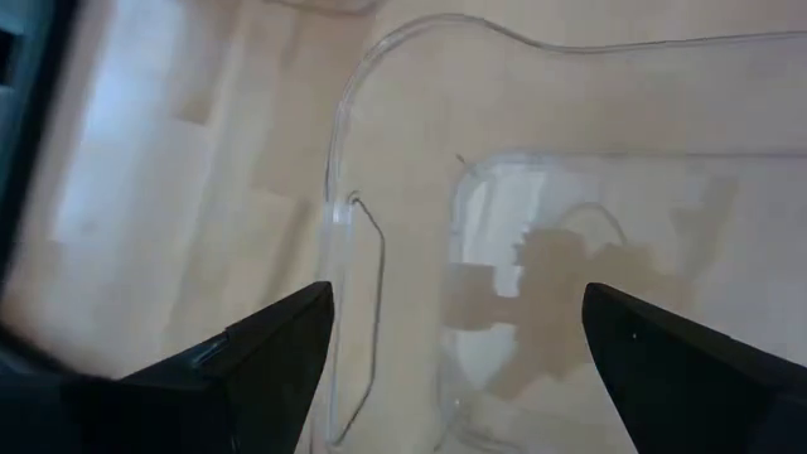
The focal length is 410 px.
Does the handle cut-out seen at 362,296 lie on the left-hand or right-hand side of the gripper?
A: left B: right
A
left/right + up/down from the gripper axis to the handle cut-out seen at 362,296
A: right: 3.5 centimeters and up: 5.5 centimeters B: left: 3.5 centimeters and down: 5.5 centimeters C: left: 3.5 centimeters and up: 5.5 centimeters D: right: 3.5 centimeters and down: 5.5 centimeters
B
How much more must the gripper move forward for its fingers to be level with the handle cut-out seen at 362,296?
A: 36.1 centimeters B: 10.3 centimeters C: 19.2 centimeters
B
